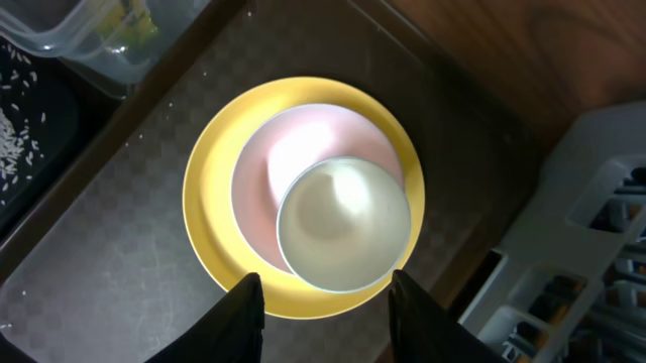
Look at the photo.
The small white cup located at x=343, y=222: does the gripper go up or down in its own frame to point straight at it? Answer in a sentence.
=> In the gripper's frame, the vertical direction toward the small white cup located at x=343, y=222 is down.
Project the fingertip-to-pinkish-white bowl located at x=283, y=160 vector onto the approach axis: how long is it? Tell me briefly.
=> About 17.1 centimeters.
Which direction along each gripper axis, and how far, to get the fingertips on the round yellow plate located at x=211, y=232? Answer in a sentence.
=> Move the gripper 8.7 centimeters to the left, 7.5 centimeters down and 14.7 centimeters forward.
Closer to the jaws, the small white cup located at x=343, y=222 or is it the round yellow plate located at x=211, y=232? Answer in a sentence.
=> The small white cup is the closer one.
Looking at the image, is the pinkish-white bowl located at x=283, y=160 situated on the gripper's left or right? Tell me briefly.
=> From what I can see, left.
